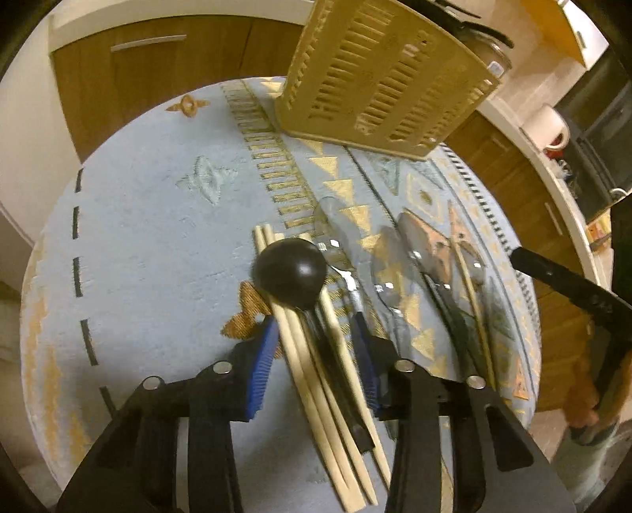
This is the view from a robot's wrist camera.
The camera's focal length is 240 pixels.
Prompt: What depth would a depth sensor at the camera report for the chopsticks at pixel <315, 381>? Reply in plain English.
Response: The distance from the camera to the chopsticks at pixel <315, 381> comes out to 12.3 cm.

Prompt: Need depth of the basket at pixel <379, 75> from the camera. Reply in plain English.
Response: The depth of the basket at pixel <379, 75> is 14.0 cm.

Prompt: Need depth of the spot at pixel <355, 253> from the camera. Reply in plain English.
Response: Looking through the camera, the spot at pixel <355, 253> is about 16.6 cm away.

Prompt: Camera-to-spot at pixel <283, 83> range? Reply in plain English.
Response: Relative to the camera, the spot at pixel <283, 83> sits at a depth of 22.9 cm.

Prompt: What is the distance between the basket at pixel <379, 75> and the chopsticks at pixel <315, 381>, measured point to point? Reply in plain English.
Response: The segment joining the basket at pixel <379, 75> and the chopsticks at pixel <315, 381> has a length of 21.5 cm.

